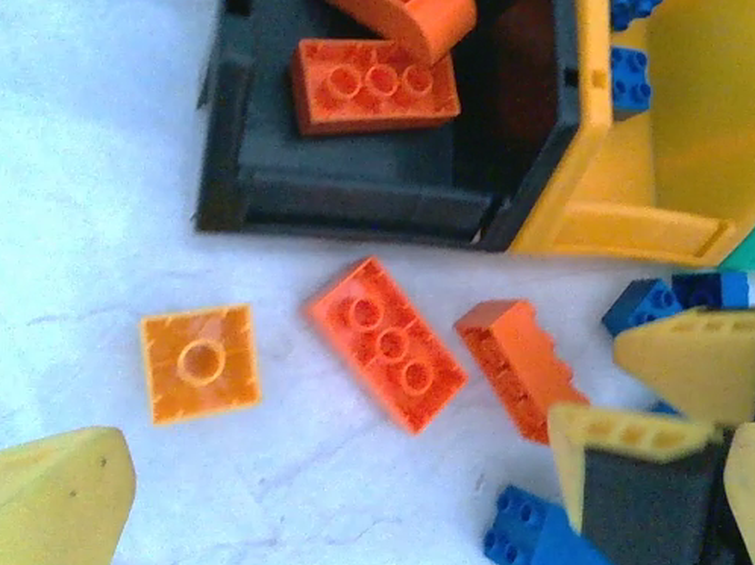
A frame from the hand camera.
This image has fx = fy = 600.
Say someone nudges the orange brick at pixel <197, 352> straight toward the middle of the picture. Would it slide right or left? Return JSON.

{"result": "right"}

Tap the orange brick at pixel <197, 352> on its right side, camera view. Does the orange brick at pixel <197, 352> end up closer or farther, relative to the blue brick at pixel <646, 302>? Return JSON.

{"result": "farther"}

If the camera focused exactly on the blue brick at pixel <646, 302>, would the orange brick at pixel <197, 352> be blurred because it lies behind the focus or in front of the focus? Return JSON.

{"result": "in front of the focus"}

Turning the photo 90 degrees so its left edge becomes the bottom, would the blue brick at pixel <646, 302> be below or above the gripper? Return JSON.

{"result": "above"}

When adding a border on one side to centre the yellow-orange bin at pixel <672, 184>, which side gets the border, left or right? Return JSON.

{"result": "right"}

